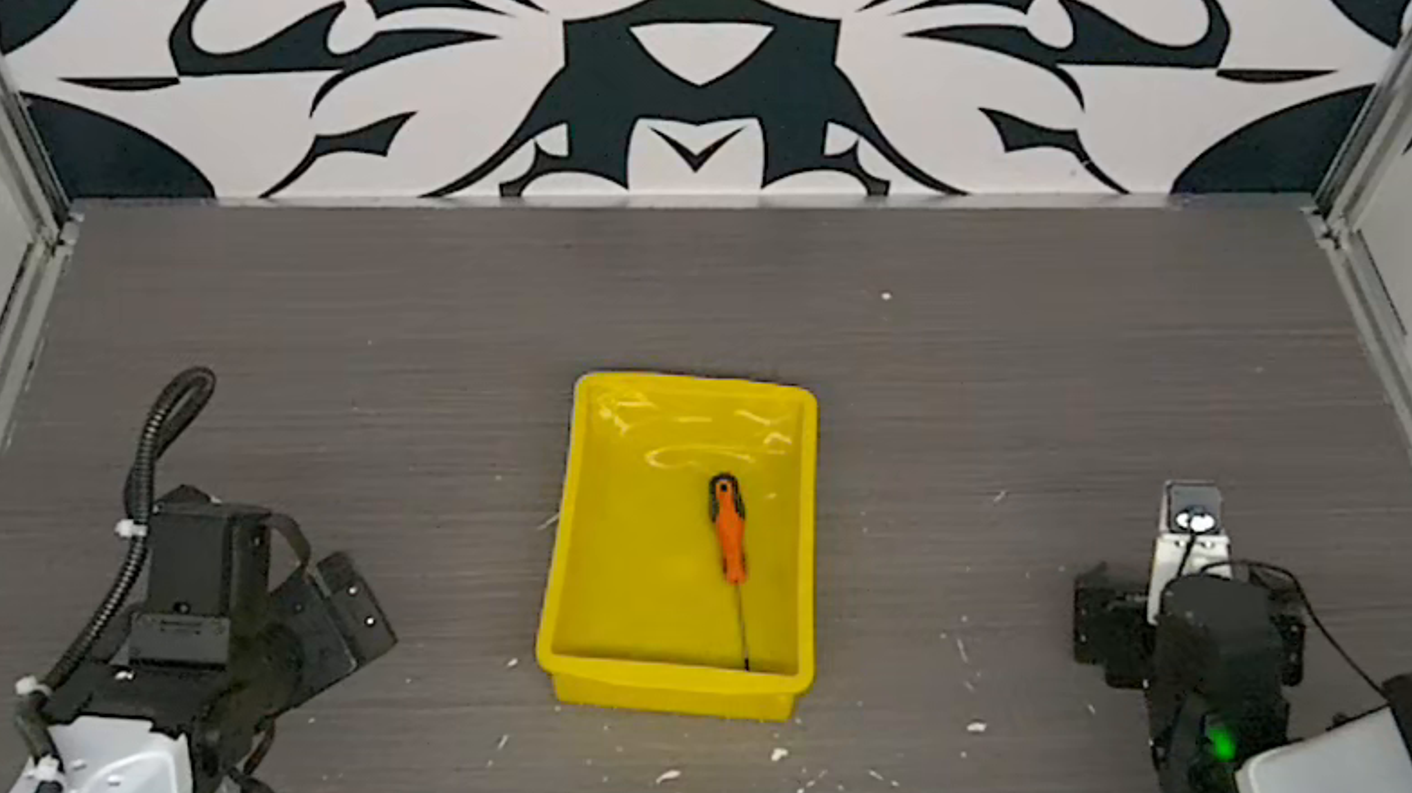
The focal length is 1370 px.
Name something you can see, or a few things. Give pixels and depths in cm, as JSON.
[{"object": "orange and black screwdriver", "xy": [725, 500], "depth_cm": 100.9}, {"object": "yellow plastic bin", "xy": [637, 615], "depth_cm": 98.9}]
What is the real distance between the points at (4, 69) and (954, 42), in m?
0.81
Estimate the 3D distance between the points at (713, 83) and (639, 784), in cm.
59.3
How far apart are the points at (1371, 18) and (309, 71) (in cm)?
89.7
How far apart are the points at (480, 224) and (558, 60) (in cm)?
17.7
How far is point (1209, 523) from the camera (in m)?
0.83
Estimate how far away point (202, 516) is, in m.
0.69
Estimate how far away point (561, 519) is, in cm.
94.9
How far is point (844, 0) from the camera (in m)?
1.12
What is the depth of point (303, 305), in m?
1.26
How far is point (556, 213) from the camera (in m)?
1.26
